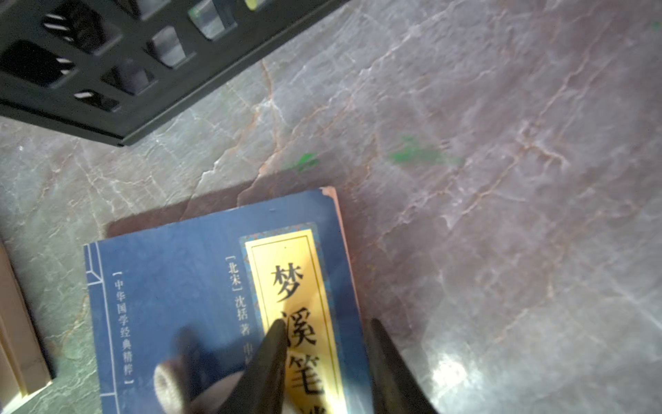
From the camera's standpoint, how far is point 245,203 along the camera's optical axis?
0.12 metres

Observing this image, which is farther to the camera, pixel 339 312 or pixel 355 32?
pixel 355 32

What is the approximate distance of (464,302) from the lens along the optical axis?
9.7cm

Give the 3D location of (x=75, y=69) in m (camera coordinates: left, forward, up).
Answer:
(0.088, 0.081, 0.044)

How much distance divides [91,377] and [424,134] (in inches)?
8.16

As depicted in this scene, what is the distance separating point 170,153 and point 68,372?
0.414ft

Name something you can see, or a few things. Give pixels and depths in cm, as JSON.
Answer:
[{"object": "blue book", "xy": [171, 286], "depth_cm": 10.8}, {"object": "cloth", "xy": [168, 387], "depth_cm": 9.3}]

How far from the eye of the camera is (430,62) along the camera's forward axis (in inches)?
4.06

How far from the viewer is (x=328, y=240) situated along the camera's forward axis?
0.09 m

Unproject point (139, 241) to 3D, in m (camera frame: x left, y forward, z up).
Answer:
(0.091, 0.112, -0.017)

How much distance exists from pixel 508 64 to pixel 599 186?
0.190ft

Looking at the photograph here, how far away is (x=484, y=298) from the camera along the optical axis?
3.79 inches

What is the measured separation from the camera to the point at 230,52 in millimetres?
104

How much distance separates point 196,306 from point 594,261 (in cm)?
16.6

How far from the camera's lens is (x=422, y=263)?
0.330 feet

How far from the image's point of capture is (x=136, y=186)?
126mm

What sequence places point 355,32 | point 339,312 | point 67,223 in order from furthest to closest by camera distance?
point 67,223, point 355,32, point 339,312

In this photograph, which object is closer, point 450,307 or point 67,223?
point 450,307
